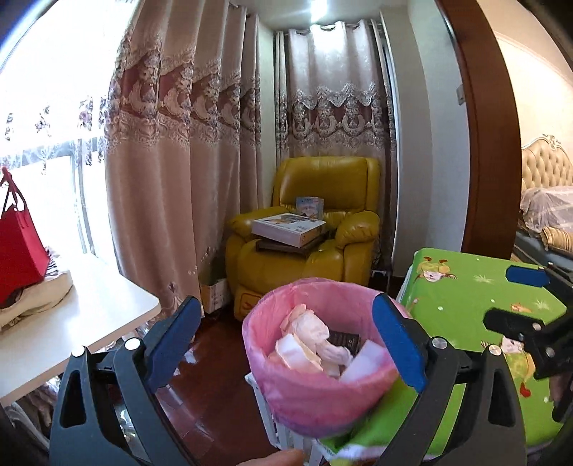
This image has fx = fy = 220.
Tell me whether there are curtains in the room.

Yes, there are curtains.

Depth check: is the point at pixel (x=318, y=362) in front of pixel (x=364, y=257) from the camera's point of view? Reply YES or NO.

YES.

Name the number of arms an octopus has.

An octopus has eight arms.

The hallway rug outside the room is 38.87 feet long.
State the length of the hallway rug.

The hallway rug is 38.87 feet long.

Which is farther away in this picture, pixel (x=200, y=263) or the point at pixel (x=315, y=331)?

pixel (x=200, y=263)

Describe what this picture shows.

A gripper's dark fingers frame a pink tub of assorted items in a furnished room with an armchair, long curtains and a green patterned surface.

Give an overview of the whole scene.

This is an indoor room with tall patterned curtains, a leather armchair holding a few boxes, and a round pink tub full of items in front of it. A white surface with a red bag is on the left, and a green patterned surface is on the right. Black and blue gripper parts show along the edges of the view.

